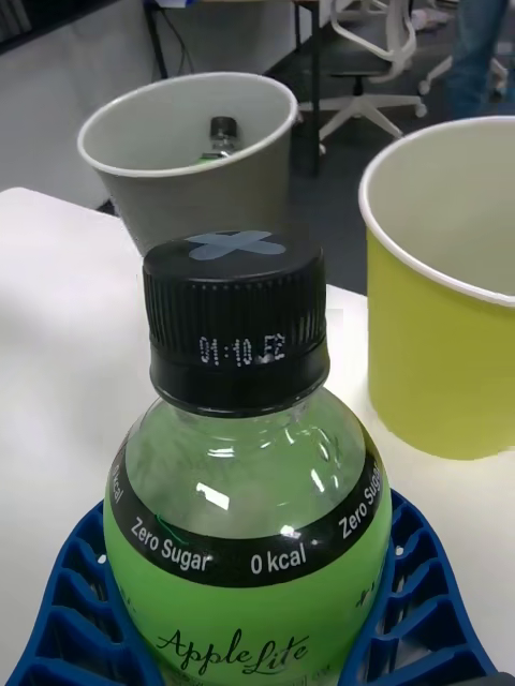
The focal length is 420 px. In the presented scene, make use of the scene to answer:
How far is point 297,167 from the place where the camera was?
213.4 centimetres

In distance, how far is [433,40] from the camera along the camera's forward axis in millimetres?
2988

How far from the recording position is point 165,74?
6.916ft

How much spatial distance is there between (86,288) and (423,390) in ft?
1.579

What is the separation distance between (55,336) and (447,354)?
0.480 m

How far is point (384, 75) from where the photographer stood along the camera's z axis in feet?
6.033

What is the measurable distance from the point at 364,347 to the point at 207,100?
0.332 m

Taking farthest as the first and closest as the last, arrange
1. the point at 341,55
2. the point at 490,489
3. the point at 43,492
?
the point at 341,55, the point at 43,492, the point at 490,489

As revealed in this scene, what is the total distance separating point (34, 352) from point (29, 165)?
4.997ft

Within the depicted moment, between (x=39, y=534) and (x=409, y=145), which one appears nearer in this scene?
(x=409, y=145)

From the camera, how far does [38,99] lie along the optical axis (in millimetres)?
1642

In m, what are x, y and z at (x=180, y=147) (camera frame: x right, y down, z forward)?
(-0.087, -0.239, 0.503)

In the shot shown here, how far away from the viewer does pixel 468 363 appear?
268 millimetres

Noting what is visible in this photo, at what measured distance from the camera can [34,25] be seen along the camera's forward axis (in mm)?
1244

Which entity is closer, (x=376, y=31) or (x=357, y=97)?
(x=376, y=31)

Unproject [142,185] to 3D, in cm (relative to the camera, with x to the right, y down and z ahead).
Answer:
(-9.1, -13.2, 34.5)

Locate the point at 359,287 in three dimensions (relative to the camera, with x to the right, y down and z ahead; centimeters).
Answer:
(38.3, -21.3, 152.0)

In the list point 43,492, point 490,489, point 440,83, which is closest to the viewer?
point 490,489

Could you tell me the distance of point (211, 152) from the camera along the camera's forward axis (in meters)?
0.471

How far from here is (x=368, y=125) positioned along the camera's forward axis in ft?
7.658

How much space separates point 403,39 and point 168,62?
1.142 m

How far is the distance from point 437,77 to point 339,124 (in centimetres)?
86.6

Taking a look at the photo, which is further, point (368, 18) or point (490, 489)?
point (368, 18)
